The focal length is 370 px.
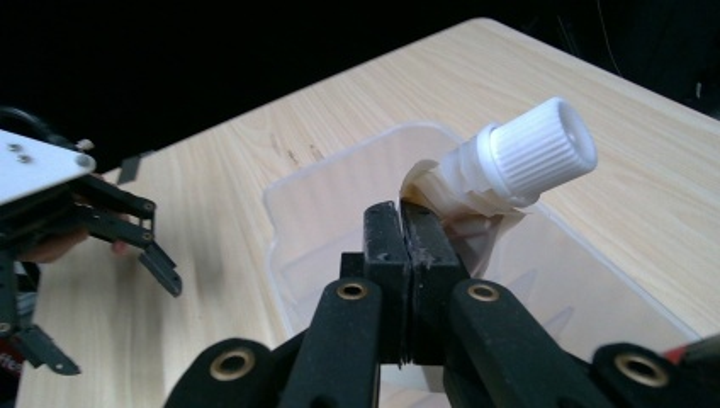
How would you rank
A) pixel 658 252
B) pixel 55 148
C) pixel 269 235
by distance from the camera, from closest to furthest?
1. pixel 55 148
2. pixel 658 252
3. pixel 269 235

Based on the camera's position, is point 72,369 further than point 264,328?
No

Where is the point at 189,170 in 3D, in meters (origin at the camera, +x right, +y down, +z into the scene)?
(-0.192, -0.037, 0.416)

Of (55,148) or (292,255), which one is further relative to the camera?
(292,255)

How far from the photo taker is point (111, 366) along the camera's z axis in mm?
273

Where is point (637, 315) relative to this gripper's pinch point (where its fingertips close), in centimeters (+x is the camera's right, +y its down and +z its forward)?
(10.9, 4.1, 4.2)

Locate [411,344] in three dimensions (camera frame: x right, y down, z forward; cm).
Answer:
(1.1, 3.0, 7.9)

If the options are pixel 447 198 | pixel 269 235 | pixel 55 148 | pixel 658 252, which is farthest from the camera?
pixel 269 235

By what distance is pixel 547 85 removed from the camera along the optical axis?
1.315 feet

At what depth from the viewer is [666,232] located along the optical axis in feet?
0.870

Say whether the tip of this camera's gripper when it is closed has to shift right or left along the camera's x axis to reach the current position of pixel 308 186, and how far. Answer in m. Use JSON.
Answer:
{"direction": "left", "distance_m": 0.042}

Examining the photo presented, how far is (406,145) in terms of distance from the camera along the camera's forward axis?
25.5 centimetres

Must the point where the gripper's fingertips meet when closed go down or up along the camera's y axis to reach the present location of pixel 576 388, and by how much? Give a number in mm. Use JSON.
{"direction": "down", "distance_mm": 17}

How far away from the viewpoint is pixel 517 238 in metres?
0.210

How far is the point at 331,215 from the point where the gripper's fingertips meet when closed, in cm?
15.1

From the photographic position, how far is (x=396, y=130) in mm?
248

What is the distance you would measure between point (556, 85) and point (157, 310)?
446 millimetres

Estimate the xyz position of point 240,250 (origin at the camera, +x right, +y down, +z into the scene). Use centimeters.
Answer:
(-10.5, 4.1, 32.4)

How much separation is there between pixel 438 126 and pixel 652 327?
0.154 meters

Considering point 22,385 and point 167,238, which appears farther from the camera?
point 167,238

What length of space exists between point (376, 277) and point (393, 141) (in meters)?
0.186

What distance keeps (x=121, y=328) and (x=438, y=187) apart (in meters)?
0.305

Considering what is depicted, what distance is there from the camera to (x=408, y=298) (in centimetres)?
7.7

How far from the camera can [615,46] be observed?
1183 mm

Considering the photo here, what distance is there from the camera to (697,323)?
22.2 centimetres

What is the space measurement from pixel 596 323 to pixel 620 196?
0.160 m

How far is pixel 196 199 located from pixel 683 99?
1.378 m
